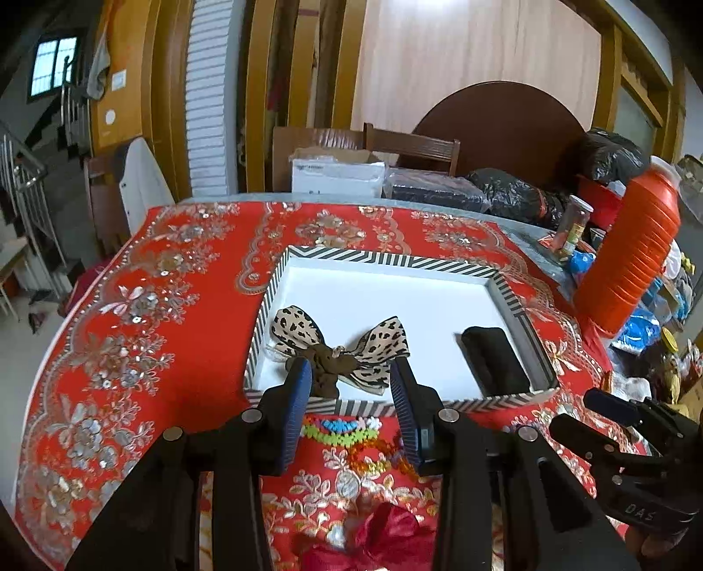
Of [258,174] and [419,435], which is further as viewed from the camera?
[258,174]

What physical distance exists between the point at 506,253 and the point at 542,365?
0.338m

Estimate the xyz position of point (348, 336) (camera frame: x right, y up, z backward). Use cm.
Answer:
(-0.4, -4.7, -30.4)

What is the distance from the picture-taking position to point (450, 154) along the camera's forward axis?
92.3cm

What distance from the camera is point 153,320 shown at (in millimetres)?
282

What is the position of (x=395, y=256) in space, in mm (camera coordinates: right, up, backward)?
(63, 55, -383)

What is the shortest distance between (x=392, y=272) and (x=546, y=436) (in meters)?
0.309

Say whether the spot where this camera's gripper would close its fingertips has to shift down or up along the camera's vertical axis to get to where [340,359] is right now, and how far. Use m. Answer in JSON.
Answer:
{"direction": "down", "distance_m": 0.023}

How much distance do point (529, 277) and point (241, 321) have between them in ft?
1.707

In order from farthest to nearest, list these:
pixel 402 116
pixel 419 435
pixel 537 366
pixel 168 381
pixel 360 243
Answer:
pixel 402 116 → pixel 360 243 → pixel 537 366 → pixel 168 381 → pixel 419 435

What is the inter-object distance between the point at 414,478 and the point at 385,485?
1.01 inches

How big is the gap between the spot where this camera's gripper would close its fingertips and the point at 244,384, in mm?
124

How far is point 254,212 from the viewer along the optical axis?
1.735 feet

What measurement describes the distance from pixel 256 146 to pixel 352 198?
23.89 inches

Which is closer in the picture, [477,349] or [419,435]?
[419,435]

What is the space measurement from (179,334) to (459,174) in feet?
4.100

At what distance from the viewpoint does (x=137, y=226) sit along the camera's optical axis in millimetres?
825

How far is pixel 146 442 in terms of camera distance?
0.169m

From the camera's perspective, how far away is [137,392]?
8.06 inches

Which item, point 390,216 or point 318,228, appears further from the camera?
point 390,216

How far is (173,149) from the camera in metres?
0.838

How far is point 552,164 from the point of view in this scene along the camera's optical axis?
39.91 inches

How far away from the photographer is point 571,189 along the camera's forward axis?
94.8 centimetres

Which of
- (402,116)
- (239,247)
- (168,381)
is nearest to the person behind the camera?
(168,381)

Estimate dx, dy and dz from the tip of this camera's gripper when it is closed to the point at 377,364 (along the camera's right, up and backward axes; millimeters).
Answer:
(25, -33, -126)

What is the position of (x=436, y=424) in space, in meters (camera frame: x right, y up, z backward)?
(0.026, -0.039, -0.072)

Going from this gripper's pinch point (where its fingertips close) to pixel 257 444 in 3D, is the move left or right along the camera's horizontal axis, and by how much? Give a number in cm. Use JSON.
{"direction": "left", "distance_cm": 2.7}
